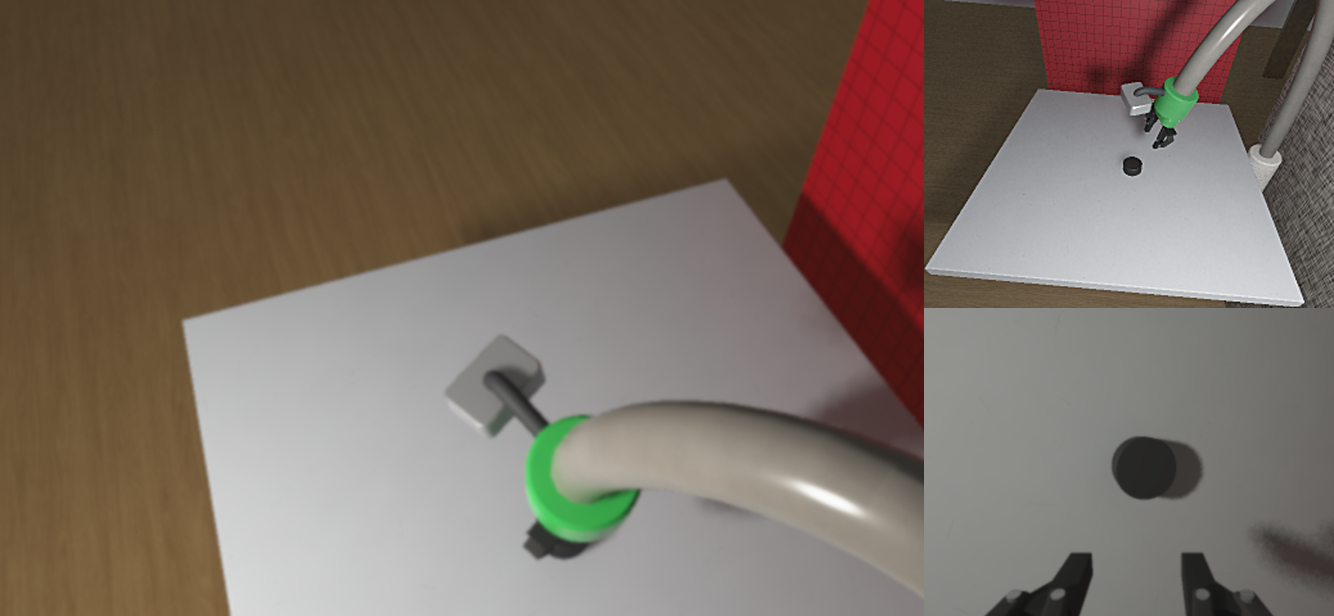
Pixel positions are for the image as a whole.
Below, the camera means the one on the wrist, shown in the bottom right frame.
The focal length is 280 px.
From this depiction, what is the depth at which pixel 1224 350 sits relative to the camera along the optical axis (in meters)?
0.249

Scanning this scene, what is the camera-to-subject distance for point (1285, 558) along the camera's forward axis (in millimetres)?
286

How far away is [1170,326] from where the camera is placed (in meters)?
0.239

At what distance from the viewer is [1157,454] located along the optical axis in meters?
0.225

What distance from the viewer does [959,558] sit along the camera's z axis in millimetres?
237

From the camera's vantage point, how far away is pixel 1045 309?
222mm

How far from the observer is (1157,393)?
24.5 centimetres

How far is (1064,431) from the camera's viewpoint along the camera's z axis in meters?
0.237

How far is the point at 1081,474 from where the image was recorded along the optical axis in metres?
0.243
